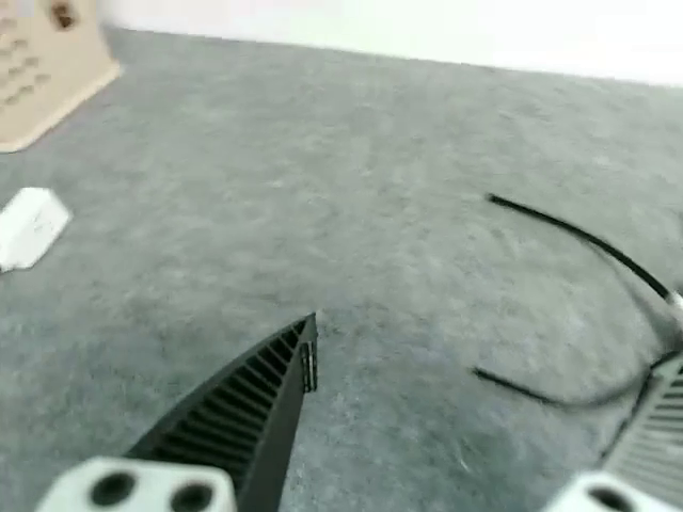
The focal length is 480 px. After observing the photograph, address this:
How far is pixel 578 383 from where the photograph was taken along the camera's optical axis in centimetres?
23.9

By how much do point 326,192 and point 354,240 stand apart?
46mm

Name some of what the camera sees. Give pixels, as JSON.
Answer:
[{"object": "black cord", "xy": [582, 235]}]

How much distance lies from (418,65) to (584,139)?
14.7 centimetres

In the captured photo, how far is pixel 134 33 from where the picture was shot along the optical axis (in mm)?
457

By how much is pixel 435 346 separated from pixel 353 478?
0.078 meters

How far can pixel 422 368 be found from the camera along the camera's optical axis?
246 mm

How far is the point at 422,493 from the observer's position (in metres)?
0.213

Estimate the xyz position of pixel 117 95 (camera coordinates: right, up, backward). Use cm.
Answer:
(-18.2, 13.3, -39.6)

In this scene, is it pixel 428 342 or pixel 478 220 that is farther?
pixel 478 220

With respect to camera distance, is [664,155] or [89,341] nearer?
[89,341]

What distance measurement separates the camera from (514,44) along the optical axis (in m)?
0.427

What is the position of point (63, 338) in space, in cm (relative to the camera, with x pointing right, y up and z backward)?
(-15.2, -4.4, -26.5)

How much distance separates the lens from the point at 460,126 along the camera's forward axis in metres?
0.357

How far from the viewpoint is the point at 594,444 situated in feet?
0.729

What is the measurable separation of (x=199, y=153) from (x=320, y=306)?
0.160 m

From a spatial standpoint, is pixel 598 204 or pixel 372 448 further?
pixel 598 204

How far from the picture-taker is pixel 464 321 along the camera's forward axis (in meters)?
0.261
